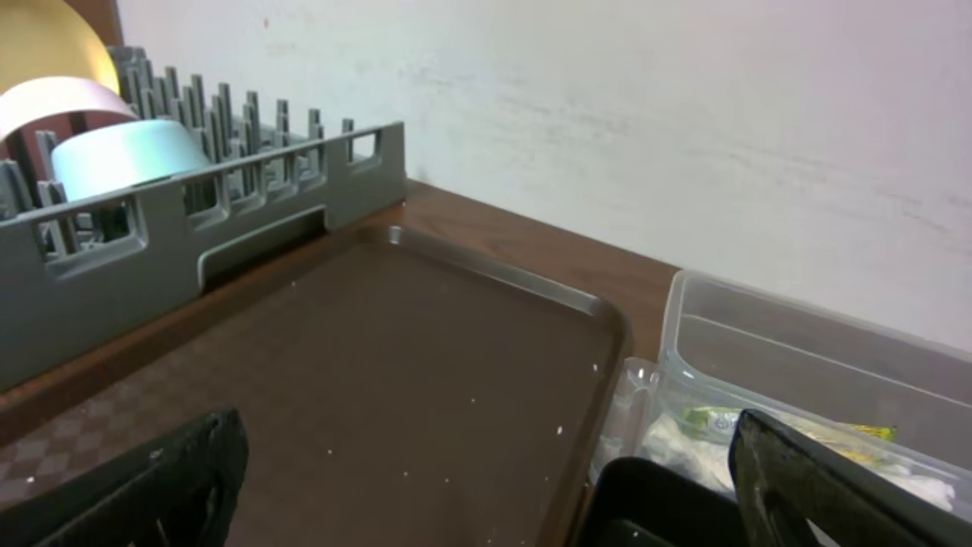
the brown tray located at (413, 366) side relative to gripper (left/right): left
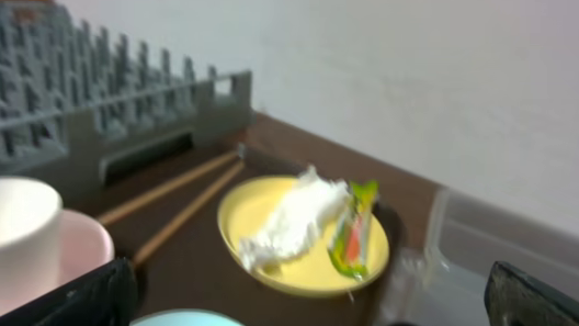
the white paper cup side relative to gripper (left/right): left
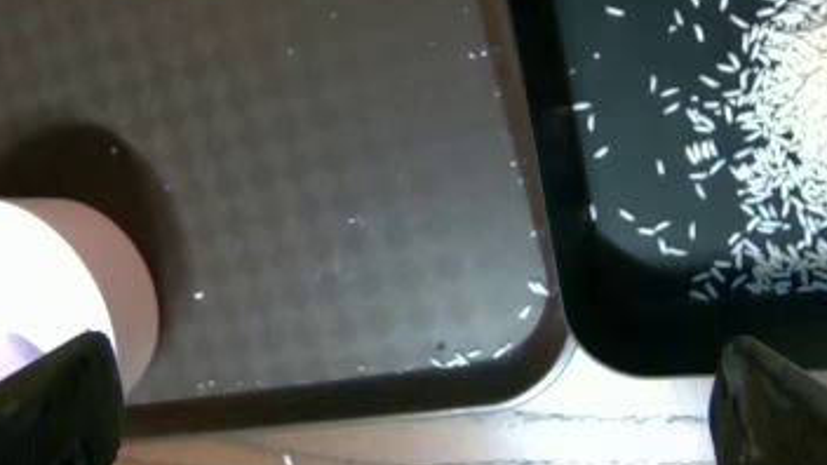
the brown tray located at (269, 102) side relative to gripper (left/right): left
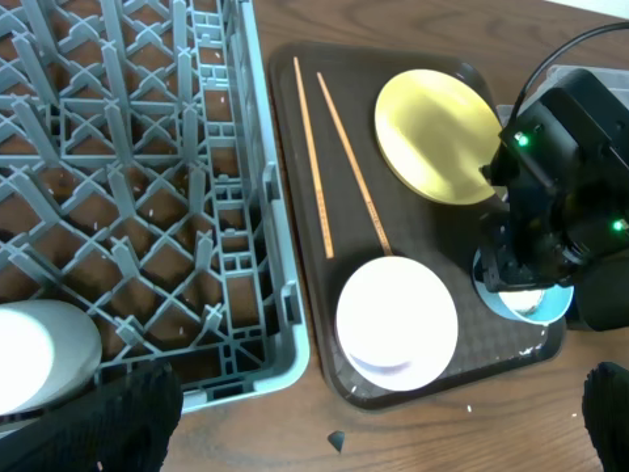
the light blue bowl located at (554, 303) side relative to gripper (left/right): right
